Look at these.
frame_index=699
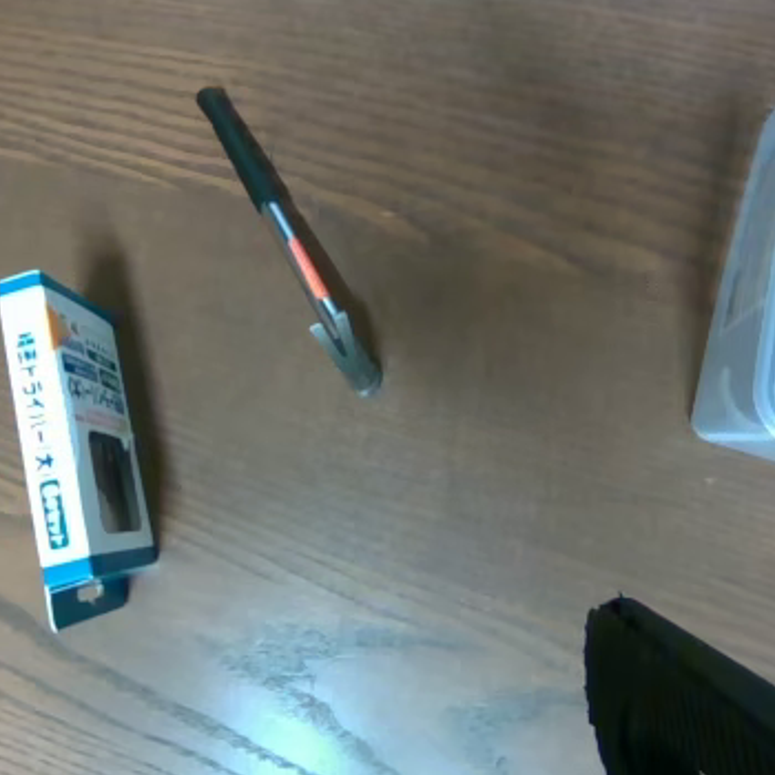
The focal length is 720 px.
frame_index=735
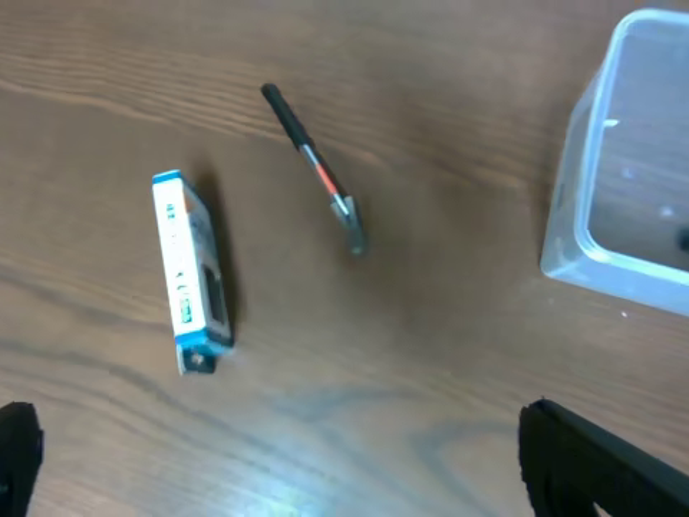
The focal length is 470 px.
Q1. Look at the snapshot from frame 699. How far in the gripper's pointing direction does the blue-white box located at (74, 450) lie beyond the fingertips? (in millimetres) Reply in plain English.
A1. 180 mm.

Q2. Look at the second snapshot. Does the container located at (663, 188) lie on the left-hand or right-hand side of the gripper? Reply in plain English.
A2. Right!

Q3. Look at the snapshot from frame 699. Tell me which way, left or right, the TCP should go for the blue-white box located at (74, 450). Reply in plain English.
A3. It's left for the blue-white box located at (74, 450).

